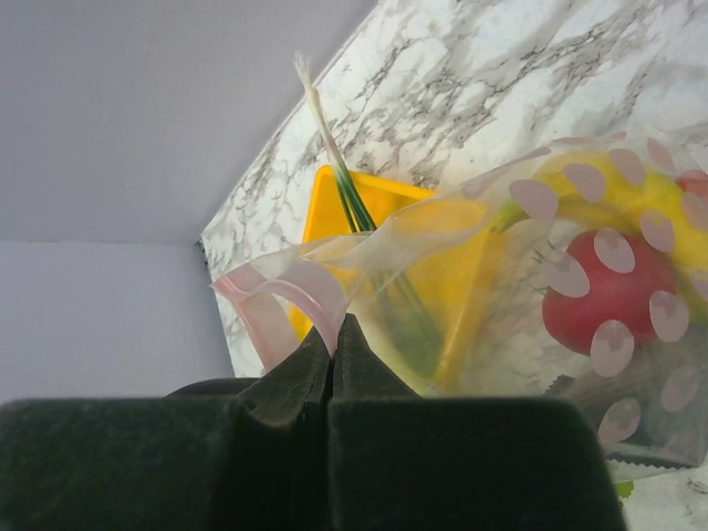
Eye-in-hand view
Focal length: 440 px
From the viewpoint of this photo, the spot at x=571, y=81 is 37.9cm away.
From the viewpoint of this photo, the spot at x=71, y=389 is 68.2cm away.
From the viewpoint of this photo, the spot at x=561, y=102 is 38.5cm away.
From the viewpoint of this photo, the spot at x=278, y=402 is 7.8cm away.
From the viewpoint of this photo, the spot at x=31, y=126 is 54.9cm away.
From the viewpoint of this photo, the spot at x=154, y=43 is 50.4cm away.
